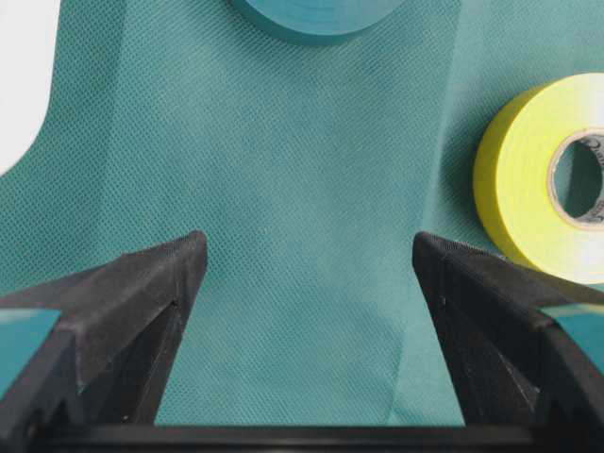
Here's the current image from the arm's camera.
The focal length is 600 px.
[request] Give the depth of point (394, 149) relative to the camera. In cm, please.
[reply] 21.8 centimetres.
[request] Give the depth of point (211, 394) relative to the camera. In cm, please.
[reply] 21.3 centimetres.
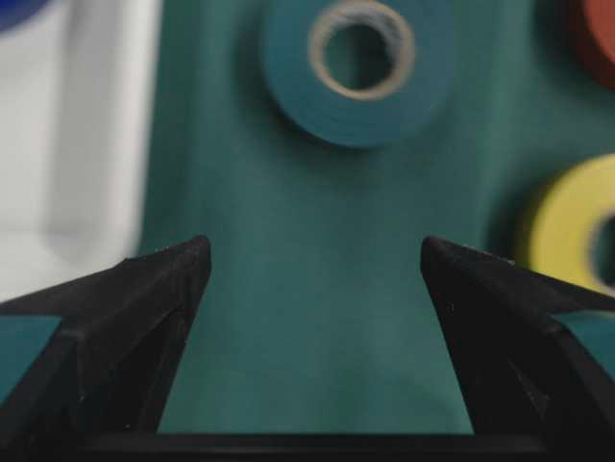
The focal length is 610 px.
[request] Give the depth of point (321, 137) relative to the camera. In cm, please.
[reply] 22.3 centimetres.
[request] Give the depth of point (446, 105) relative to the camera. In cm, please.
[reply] 24.3 centimetres.
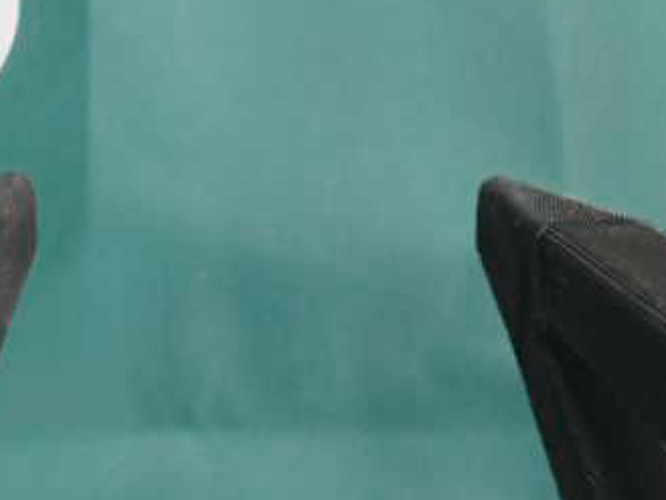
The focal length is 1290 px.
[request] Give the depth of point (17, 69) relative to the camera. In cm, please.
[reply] 31.1 centimetres.
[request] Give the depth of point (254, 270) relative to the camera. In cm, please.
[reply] 29.8 centimetres.
